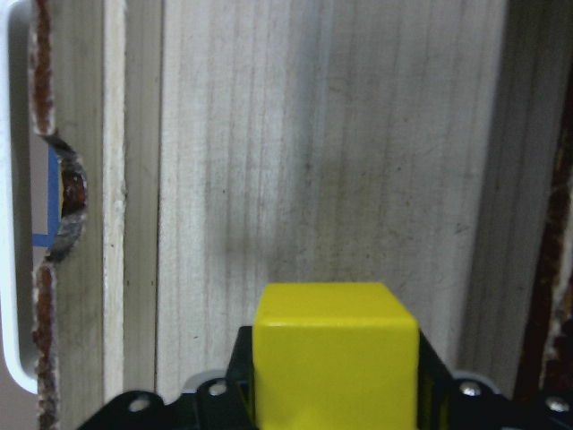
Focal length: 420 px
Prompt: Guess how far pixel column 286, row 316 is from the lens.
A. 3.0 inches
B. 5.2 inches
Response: B

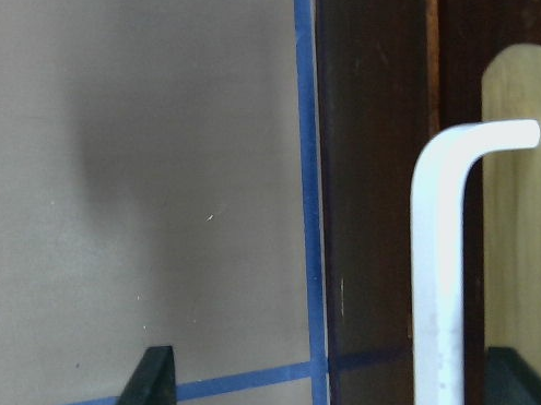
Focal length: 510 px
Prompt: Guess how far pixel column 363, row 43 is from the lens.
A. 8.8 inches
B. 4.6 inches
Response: A

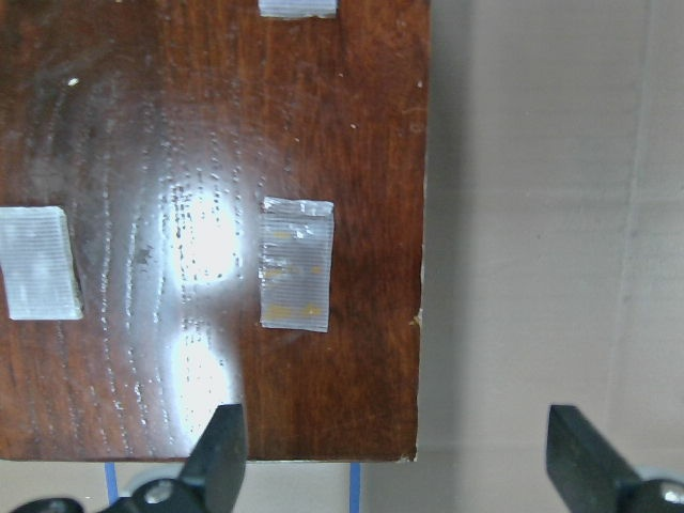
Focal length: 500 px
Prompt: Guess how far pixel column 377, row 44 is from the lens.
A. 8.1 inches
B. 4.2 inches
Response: A

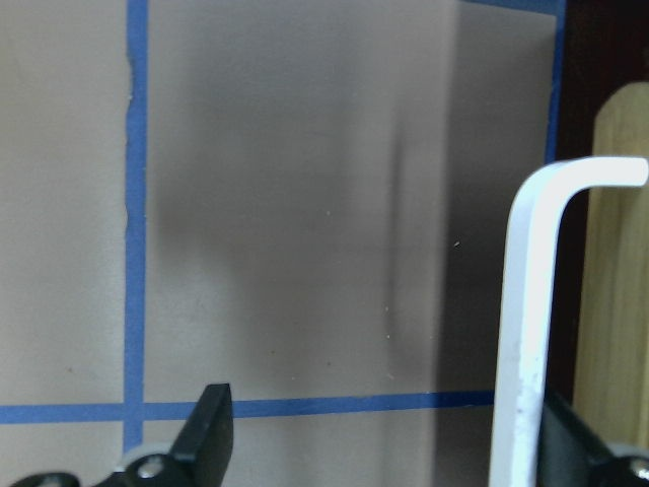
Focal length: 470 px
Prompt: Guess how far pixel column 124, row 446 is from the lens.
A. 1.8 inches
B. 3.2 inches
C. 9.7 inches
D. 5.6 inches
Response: C

